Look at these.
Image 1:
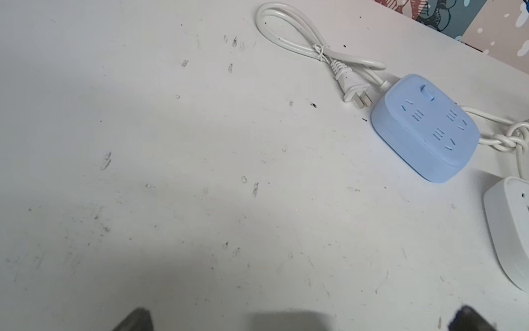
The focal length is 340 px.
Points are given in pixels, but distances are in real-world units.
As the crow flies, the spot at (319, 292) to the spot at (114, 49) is 9.2 inches.
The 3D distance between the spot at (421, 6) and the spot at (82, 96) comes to 19.6 inches.
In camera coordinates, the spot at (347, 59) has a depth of 13.5 inches.
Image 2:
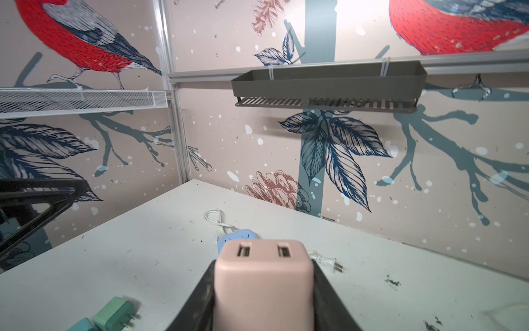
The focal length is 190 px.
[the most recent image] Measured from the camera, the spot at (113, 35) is 23.5 inches away.
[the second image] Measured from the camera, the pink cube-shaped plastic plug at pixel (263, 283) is 2.8 inches away.
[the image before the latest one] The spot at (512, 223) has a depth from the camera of 10.8 inches.
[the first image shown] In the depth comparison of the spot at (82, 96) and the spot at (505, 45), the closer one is the spot at (82, 96).
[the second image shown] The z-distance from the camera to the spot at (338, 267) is 16.2 inches.
